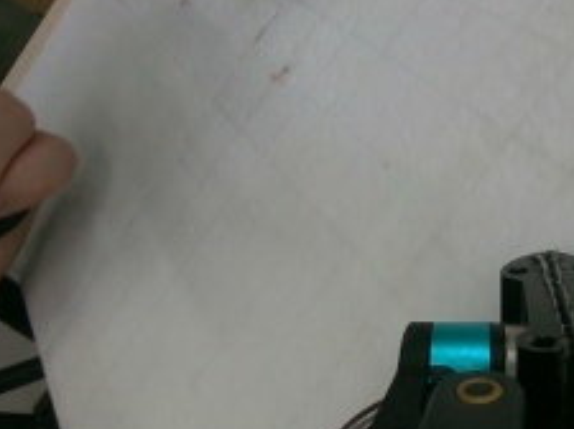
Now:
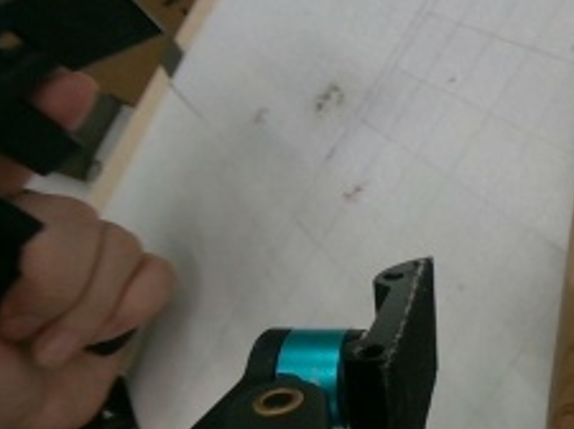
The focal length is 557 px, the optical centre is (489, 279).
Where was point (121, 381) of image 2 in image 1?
[11, 283]
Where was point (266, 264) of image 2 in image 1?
[182, 151]
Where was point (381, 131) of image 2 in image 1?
[315, 9]
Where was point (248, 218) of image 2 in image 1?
[166, 105]
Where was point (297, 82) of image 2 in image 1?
out of view
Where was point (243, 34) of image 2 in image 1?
out of view
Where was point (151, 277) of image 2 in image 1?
[45, 155]
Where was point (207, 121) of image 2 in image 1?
[129, 5]
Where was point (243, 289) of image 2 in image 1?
[155, 179]
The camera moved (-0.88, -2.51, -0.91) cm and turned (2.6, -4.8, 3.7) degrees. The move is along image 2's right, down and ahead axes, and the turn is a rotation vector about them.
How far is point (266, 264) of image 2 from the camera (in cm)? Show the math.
Match in image 1: (182, 151)
Lens distortion: small
Without the rotation = (182, 151) rotated by (-2.6, 4.8, -3.7) degrees = (236, 200)
Disparity in y = 200 - 264 = -64 px
Pixels from centre = 200 - 279 = -79 px
Depth = (focal length * move down - pixels from centre * move ahead) / disparity = (557 * (-2.51) - (-79) * (-0.91)) / (-64) = (-1398.07 - 71.89) / (-64) = -1469.96 / (-64) = 23.0 cm
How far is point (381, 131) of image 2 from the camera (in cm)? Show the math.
Match in image 1: (315, 9)
Lens distortion: small
Without the rotation = (315, 9) rotated by (-2.6, 4.8, -3.7) degrees = (353, 55)
Disparity in y = 55 - 131 = -76 px
Pixels from centre = 55 - 279 = -224 px
Depth = (focal length * move down - pixels from centre * move ahead) / disparity = (557 * (-2.51) - (-224) * (-0.91)) / (-76) = (-1398.07 - 203.84) / (-76) = -1601.91 / (-76) = 21.1 cm
